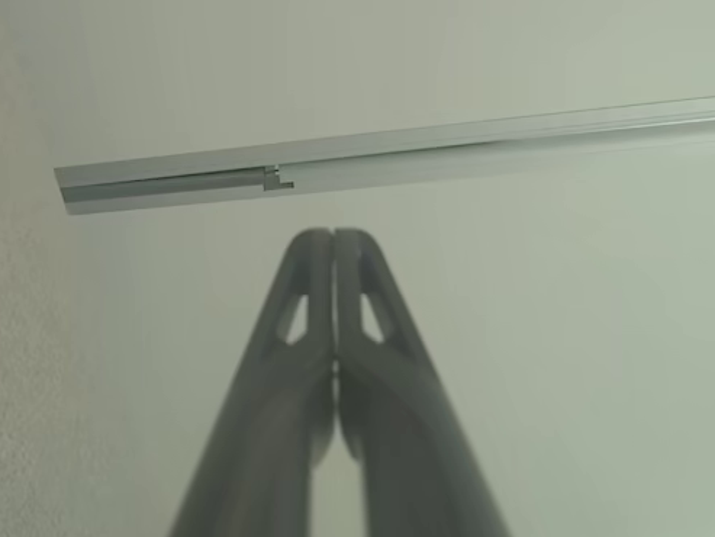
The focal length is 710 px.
measured depth of pixel x=106, y=135: 718 mm
pixel x=474, y=410 camera depth: 1021 mm
direct distance pixel x=106, y=135–pixel x=563, y=334: 615 mm
pixel x=595, y=399/pixel x=200, y=212 closer to camera: pixel x=200, y=212
3D dist pixel x=474, y=410 to pixel x=105, y=183: 583 mm
range pixel x=200, y=212 to pixel x=538, y=486: 695 mm
